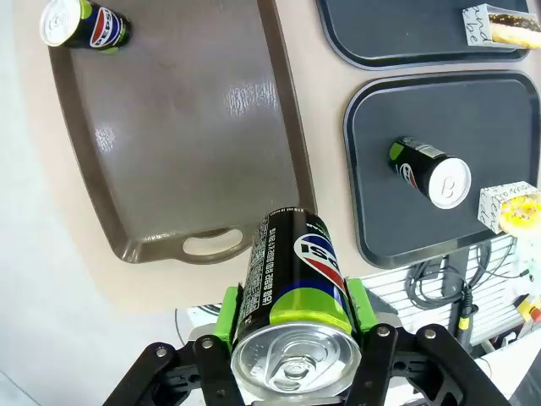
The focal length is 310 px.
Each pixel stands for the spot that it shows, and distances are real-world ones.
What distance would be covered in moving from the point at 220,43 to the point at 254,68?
51 millimetres

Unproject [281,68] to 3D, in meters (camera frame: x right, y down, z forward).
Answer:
(0.012, -0.158, 0.327)

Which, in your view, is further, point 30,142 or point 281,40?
point 30,142

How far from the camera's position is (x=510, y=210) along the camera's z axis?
0.345 meters

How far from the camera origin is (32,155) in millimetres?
361

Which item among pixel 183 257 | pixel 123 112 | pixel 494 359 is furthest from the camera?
pixel 494 359

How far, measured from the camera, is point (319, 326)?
100mm

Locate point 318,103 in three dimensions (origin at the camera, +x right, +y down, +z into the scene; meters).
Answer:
(0.056, -0.122, 0.345)

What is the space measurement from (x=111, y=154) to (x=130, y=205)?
0.076 metres

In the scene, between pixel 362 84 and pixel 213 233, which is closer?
pixel 362 84

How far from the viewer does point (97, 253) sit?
0.427 metres

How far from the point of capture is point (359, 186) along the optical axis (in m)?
0.385

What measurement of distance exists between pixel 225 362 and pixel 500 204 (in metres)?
0.423

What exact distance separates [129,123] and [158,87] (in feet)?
0.193

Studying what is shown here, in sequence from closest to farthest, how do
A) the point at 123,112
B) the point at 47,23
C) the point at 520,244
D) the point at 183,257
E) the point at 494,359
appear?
the point at 47,23 < the point at 123,112 < the point at 183,257 < the point at 520,244 < the point at 494,359

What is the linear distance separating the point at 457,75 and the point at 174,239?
0.446 meters

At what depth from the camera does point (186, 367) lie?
99 millimetres

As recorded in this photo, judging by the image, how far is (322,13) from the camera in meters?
0.297

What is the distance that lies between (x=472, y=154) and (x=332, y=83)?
0.754ft

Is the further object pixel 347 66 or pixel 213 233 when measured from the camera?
pixel 213 233

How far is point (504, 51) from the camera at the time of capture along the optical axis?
1.000 ft

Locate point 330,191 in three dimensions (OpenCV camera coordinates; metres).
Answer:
(0.078, -0.020, 0.389)

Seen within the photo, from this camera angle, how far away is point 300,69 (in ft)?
1.082
